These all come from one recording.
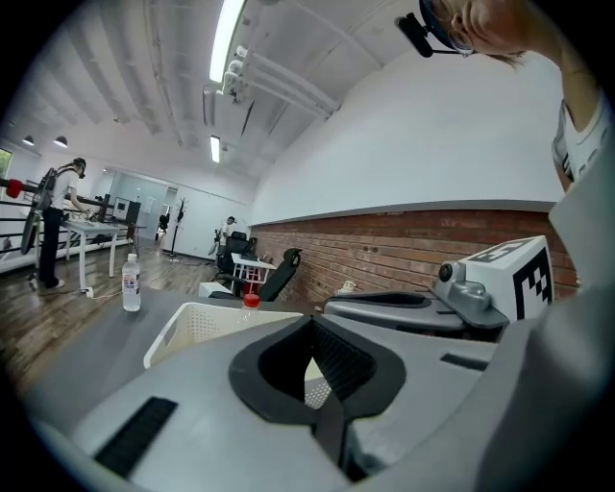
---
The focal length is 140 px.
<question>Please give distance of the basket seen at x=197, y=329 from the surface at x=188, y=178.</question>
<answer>17.5 ft</answer>
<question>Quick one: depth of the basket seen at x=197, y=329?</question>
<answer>1.0 ft</answer>
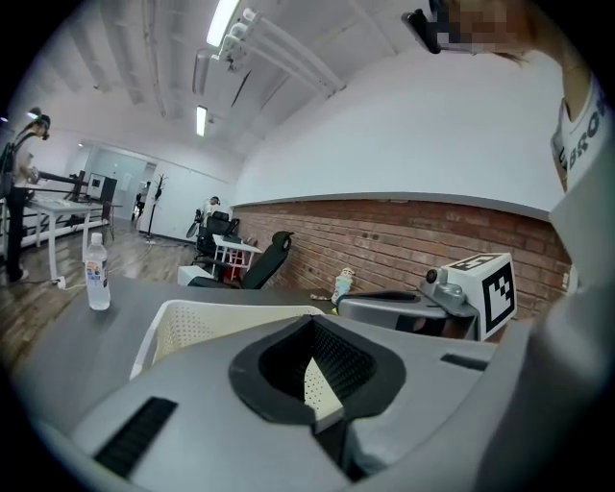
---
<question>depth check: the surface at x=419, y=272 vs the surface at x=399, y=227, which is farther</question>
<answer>the surface at x=399, y=227</answer>
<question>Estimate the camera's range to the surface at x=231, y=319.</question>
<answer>0.9 ft</answer>
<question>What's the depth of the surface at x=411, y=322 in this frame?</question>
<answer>0.4 ft</answer>
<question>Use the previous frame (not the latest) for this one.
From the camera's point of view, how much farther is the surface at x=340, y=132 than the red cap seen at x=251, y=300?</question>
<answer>3.1 ft</answer>
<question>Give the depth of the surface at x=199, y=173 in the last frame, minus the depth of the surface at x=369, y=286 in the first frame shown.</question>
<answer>8.8 ft</answer>
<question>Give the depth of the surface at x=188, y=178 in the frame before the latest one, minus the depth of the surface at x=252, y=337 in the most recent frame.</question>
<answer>11.7 ft</answer>
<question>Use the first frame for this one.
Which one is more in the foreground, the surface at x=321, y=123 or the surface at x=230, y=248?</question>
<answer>the surface at x=321, y=123</answer>
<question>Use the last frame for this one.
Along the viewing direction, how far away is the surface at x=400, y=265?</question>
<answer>2.3 ft</answer>
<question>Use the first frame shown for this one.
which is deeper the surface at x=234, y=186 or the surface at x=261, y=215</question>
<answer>the surface at x=234, y=186</answer>
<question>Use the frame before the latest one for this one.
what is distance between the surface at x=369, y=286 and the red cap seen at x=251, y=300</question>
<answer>2.5 ft</answer>
